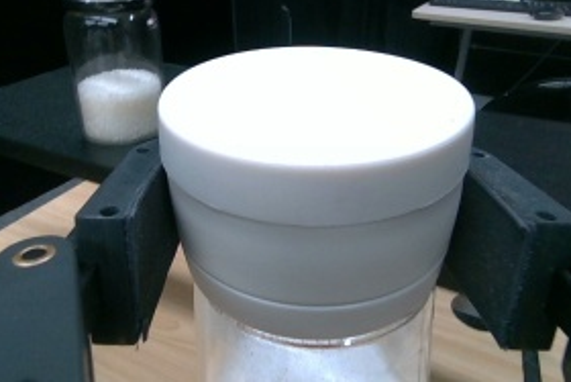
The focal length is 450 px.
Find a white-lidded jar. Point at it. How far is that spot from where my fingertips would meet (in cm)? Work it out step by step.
Where the fingertips would meet: pixel (301, 162), depth ≈ 11.2 cm
White-lidded jar: pixel (317, 133), depth ≈ 6.9 cm
Ahead = object depth − fingertip depth = 6.9 − 11.2 = -4.3 cm
Right of the fingertips ≈ -0.1 cm
Down from the fingertips ≈ -0.7 cm
Straight-line distance = √(ahead² + right² + down²) = √((-4.3)² + (-0.1)² + (-0.7)²) = 4.4 cm
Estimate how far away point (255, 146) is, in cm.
6.6
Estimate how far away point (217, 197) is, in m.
0.07
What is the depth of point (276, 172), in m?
0.06
